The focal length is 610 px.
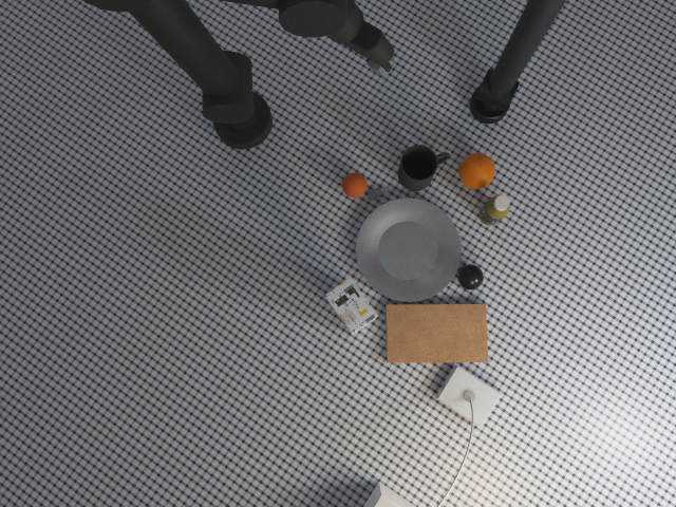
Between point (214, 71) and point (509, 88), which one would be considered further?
point (509, 88)

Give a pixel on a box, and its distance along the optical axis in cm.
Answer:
(351, 305), 120.5 cm

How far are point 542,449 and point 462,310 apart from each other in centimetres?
34.2

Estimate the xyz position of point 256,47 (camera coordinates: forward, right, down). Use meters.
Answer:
(1.471, -0.197, -0.497)

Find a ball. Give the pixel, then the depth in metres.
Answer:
[354, 185], 1.355 metres

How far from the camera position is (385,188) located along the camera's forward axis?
4.599ft

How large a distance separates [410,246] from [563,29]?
0.644 metres

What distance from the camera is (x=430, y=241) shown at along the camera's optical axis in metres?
1.383

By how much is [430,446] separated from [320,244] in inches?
19.82

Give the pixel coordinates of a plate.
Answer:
(408, 249)

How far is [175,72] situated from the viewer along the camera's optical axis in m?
1.467

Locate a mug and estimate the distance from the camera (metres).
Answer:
(419, 167), 1.410 metres

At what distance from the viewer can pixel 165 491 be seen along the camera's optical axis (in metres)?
1.320

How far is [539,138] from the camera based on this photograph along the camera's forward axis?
1417mm

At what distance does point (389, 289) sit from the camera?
1357 millimetres

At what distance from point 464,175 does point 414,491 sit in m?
0.692

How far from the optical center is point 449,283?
4.500 feet

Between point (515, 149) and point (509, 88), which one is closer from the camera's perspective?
point (509, 88)

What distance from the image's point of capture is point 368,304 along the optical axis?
1205 mm

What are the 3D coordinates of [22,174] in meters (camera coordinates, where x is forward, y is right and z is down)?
(1.439, -0.742, -0.185)
